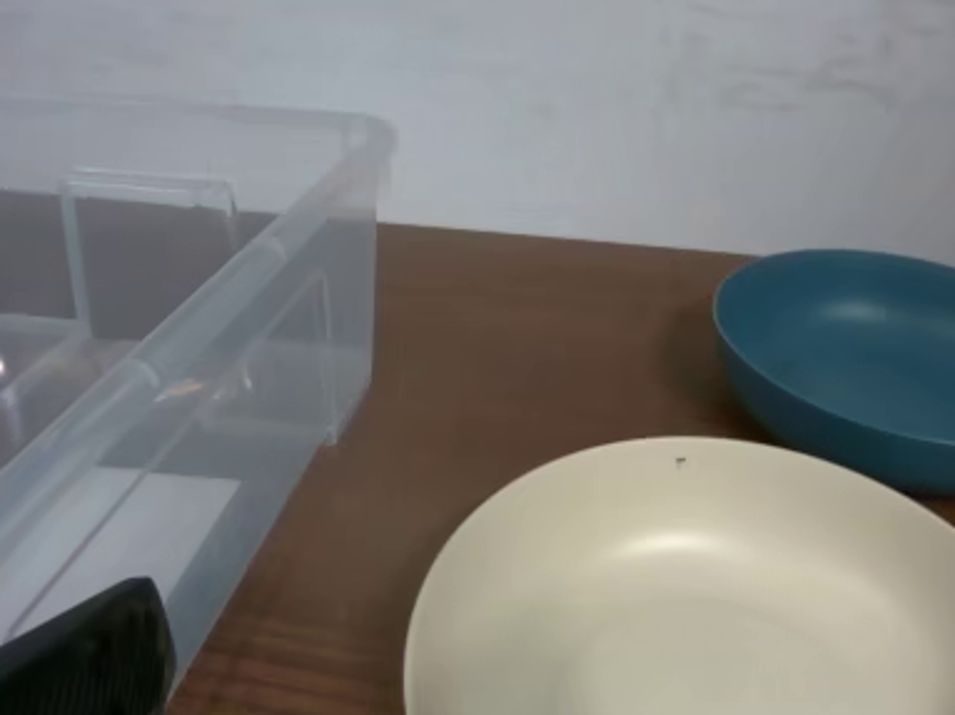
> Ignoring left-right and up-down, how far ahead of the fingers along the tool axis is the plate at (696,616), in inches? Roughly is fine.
6 inches
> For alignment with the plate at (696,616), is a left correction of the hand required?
no
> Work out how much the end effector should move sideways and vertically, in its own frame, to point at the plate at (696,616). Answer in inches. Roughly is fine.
2 inches right, then 6 inches down
